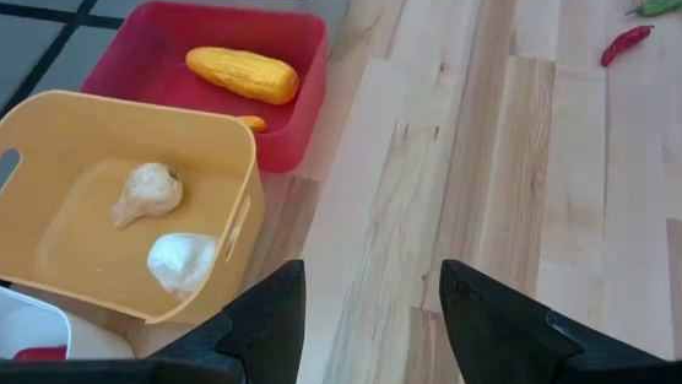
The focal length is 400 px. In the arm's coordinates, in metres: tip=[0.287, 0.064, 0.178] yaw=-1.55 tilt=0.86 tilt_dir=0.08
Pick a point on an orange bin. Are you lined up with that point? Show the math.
Orange bin: at (101, 207)
Spot straight below the gripper: (373, 370)
Gap right in the image ≈ -0.228 m
Gap up in the image ≈ 0.134 m
Image right, in the arm's axes = (cos(yaw), sin(yaw)) = (cos(-1.55), sin(-1.55)) = (0.021, -1.000)
Image up, in the arm's axes = (-sin(yaw), cos(yaw)) = (1.000, 0.021)
Move = gap right × image right + gap up × image up = -0.228 × (0.021, -1.000) + 0.134 × (1.000, 0.021) = (0.129, 0.231) m
Goal = tip + move = (0.287, 0.064) + (0.129, 0.231) = (0.416, 0.295) m
Distance to move = √(0.129² + 0.231²) = 0.265 m
Lined up (within 0.02 m)? 0.265 ≥ 0.02, so no
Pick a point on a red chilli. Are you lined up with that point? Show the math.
Red chilli: at (626, 43)
Spot straight below the gripper: (373, 370)
Gap right in the image ≈ 0.249 m
Gap up in the image ≈ 0.276 m
Image right, in the arm's axes = (cos(yaw), sin(yaw)) = (cos(-1.55), sin(-1.55)) = (0.021, -1.000)
Image up, in the arm's axes = (-sin(yaw), cos(yaw)) = (1.000, 0.021)
Move = gap right × image right + gap up × image up = 0.249 × (0.021, -1.000) + 0.276 × (1.000, 0.021) = (0.281, -0.243) m
Goal = tip + move = (0.287, 0.064) + (0.281, -0.243) = (0.568, -0.179) m
Distance to move = √(0.281² + (-0.243)²) = 0.371 m
Lined up (within 0.02 m)? 0.371 ≥ 0.02, so no
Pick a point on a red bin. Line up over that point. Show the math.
Red bin: at (204, 72)
Spot straight below the gripper: (373, 370)
Gap right in the image ≈ -0.147 m
Gap up in the image ≈ 0.262 m
Image right, in the arm's axes = (cos(yaw), sin(yaw)) = (cos(-1.55), sin(-1.55)) = (0.021, -1.000)
Image up, in the arm's axes = (-sin(yaw), cos(yaw)) = (1.000, 0.021)
Move = gap right × image right + gap up × image up = -0.147 × (0.021, -1.000) + 0.262 × (1.000, 0.021) = (0.259, 0.153) m
Goal = tip + move = (0.287, 0.064) + (0.259, 0.153) = (0.546, 0.217) m
Distance to move = √(0.259² + 0.153²) = 0.301 m
Lined up before the move (within 0.02 m)? 0.301 ≥ 0.02, so no
